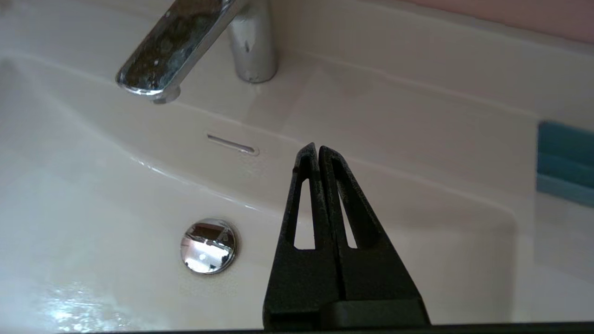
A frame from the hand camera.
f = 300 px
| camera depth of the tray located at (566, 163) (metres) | 0.317 |
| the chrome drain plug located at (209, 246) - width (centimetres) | 6.8 |
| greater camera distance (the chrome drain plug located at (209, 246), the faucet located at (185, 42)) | chrome drain plug |
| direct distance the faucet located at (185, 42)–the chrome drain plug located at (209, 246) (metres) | 0.237 |
